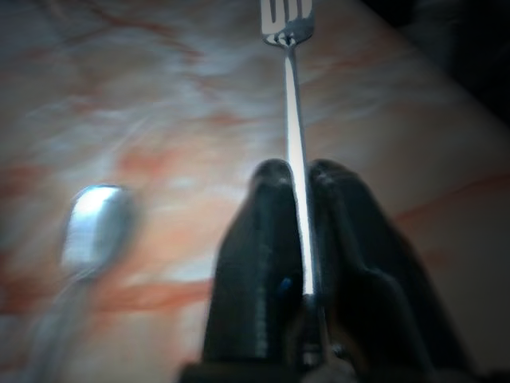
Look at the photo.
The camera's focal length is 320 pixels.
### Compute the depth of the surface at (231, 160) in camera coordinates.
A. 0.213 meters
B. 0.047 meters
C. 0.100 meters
A

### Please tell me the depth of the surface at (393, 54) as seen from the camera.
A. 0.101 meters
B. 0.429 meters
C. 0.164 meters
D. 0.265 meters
D

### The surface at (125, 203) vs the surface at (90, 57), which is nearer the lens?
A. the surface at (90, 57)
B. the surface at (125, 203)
B

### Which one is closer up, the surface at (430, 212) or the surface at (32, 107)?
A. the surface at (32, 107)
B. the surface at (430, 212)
B

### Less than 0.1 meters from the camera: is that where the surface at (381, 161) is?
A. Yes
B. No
B

